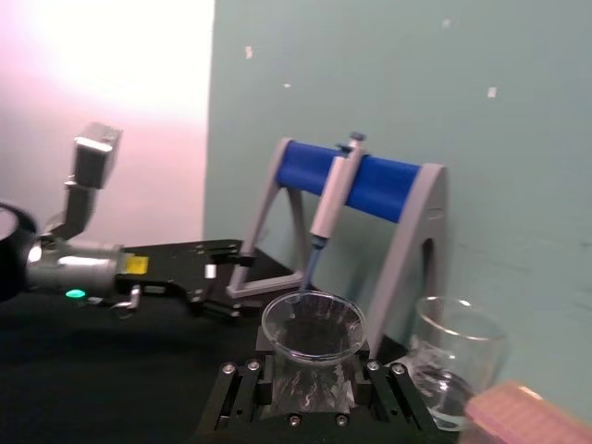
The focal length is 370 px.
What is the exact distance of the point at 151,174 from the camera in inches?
40.00

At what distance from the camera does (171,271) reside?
0.384 meters

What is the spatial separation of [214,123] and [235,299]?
23.82 inches

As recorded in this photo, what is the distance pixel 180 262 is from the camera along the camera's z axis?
40.1cm

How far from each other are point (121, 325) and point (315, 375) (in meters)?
0.432

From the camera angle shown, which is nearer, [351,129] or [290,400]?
[290,400]

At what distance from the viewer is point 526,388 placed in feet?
1.263

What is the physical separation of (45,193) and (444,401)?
0.966m

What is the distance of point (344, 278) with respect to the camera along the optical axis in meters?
0.634

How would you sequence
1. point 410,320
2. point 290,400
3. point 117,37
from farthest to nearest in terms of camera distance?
point 117,37 > point 410,320 > point 290,400

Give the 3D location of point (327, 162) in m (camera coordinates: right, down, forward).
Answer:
(0.047, -0.083, 0.503)

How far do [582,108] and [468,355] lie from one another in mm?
264

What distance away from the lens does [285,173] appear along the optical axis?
0.574m

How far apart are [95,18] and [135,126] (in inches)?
10.08

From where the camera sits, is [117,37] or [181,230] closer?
[117,37]

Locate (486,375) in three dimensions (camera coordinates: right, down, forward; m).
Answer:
(0.201, 0.160, 0.377)

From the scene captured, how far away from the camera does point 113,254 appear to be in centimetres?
35.9

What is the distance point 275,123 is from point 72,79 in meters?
0.508

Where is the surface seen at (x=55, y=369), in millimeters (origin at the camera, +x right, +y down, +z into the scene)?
(-265, 165, 402)

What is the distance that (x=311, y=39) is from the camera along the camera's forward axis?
670 mm

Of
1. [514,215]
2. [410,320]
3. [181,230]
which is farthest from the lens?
[181,230]

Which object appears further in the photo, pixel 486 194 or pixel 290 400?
pixel 486 194

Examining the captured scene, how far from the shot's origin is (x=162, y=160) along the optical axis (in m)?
1.022
